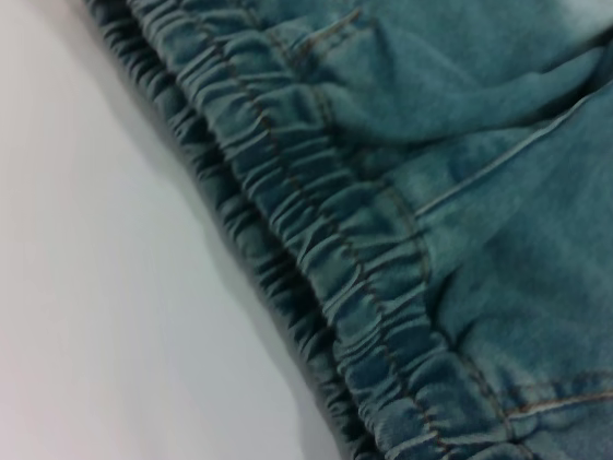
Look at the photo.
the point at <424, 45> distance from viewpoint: 29cm
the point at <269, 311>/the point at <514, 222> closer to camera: The point at <269, 311>
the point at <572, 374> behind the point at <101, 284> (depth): 5cm
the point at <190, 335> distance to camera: 20cm
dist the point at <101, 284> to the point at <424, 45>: 17cm
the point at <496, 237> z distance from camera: 27cm
